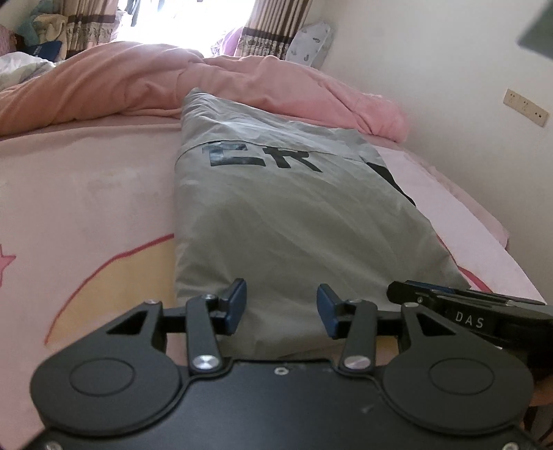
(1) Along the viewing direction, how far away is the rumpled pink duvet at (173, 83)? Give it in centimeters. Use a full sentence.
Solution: The photo places the rumpled pink duvet at (173, 83) at a depth of 48.5 cm.
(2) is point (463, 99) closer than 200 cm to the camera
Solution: yep
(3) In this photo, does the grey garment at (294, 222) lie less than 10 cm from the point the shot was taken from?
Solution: nope
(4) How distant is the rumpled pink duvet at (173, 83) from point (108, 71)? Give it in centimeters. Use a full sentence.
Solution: The distance of point (108, 71) from the rumpled pink duvet at (173, 83) is about 16.2 cm.
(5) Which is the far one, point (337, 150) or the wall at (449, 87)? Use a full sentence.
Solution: Looking at point (337, 150) and the wall at (449, 87), the one further back is the wall at (449, 87).
